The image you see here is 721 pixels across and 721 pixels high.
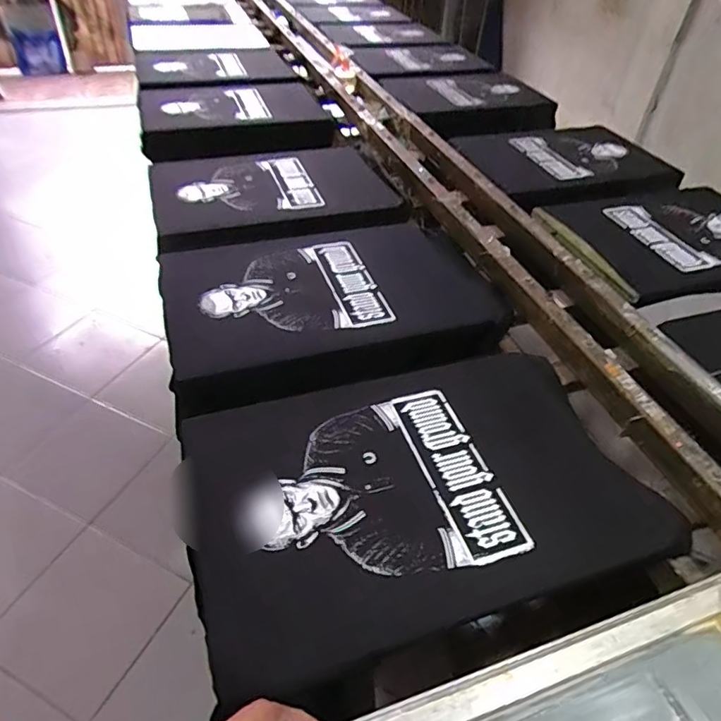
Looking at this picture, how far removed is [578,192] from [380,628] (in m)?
1.335

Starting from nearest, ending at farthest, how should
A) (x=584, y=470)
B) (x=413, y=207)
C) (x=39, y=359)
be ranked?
(x=584, y=470), (x=413, y=207), (x=39, y=359)

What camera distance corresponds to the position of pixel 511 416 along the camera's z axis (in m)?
0.951

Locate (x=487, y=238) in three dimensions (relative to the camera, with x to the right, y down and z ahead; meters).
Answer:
(0.282, -0.269, 1.181)

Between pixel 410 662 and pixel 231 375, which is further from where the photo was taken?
pixel 231 375

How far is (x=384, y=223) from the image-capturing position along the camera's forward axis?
133.6cm

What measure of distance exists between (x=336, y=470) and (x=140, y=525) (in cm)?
115.4

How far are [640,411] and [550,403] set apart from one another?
0.157 metres

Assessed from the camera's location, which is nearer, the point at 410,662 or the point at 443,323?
the point at 410,662

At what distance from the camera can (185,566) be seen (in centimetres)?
156.4

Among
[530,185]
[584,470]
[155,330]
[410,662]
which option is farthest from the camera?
[155,330]

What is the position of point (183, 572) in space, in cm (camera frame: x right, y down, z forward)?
(-51.3, 61.5, 154.8)

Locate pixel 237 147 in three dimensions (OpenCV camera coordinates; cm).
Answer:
(-41.7, -72.4, 180.9)

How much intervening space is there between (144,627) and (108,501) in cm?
46.0

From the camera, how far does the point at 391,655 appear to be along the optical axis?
0.600 meters

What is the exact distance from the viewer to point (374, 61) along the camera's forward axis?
2409 millimetres

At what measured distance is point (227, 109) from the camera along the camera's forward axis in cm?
176.4

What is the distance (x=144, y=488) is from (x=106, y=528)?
0.518 ft

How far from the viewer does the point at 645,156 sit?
1655 millimetres

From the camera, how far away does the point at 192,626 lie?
1.409 meters

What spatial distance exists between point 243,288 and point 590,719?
0.857 meters

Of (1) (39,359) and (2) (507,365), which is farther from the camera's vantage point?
(1) (39,359)

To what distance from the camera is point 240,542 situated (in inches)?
26.54
